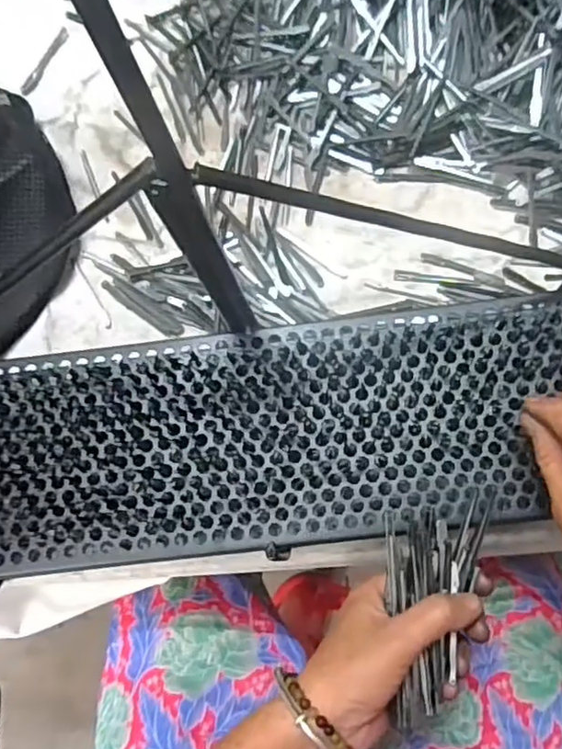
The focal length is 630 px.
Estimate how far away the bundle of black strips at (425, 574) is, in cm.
36.1
